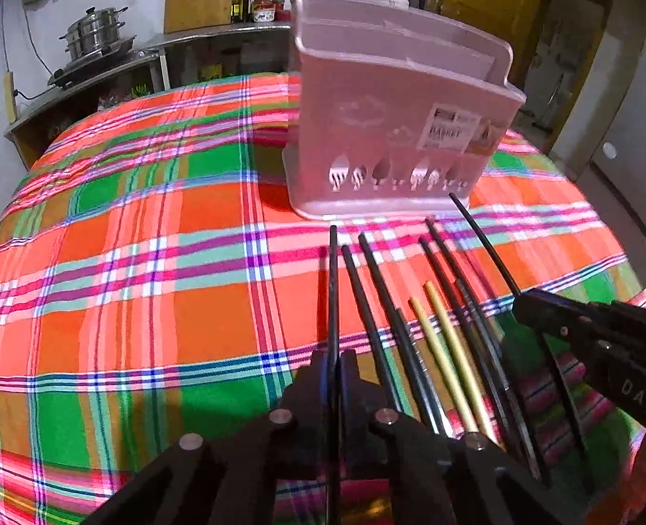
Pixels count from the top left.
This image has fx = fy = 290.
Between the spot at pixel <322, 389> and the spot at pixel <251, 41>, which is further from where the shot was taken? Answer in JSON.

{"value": "spot at pixel <251, 41>"}

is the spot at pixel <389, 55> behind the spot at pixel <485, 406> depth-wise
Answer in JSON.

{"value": true}

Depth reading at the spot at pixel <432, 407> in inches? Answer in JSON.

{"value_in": 4.8}

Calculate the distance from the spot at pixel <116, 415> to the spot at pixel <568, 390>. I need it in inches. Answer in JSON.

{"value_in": 10.3}

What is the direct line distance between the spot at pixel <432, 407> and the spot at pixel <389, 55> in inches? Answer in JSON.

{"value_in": 7.9}

